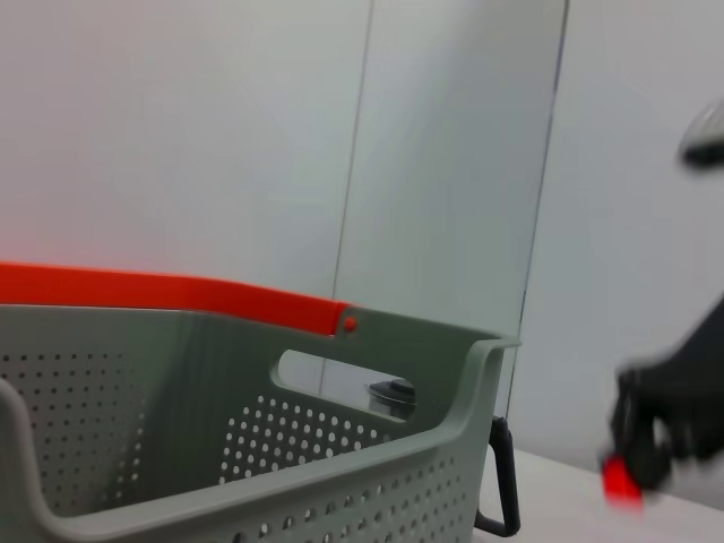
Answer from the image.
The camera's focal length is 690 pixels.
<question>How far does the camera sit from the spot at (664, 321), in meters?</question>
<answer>Looks like 0.870m.</answer>
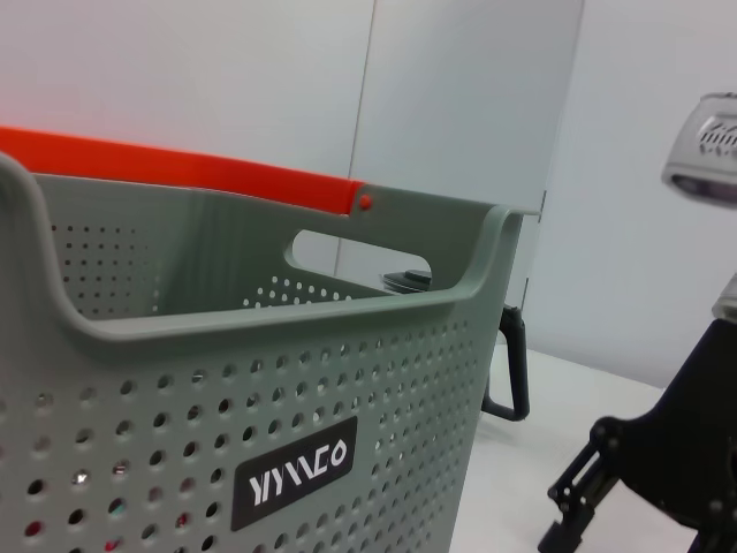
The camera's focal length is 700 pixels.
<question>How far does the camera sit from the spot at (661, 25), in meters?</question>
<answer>Looks like 0.874m.</answer>
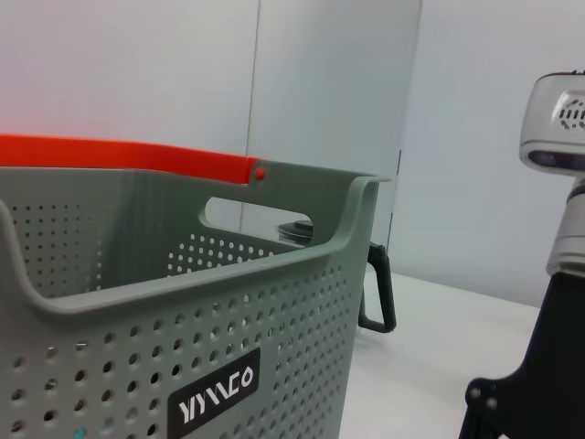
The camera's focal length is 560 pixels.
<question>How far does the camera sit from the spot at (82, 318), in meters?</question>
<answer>Looks like 0.174m.</answer>
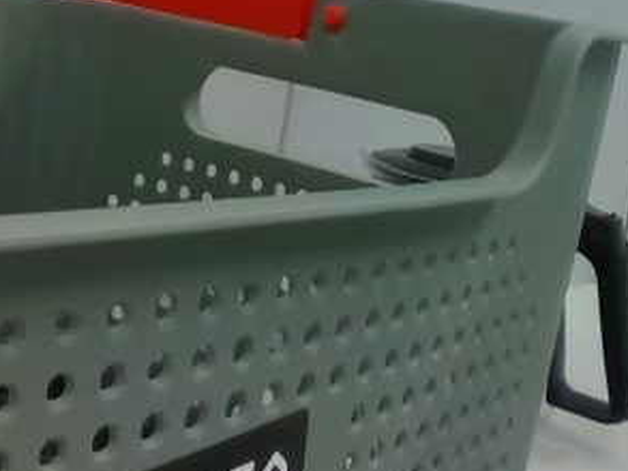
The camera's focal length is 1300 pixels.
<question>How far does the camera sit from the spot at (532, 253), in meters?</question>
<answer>Looks like 0.328m.</answer>
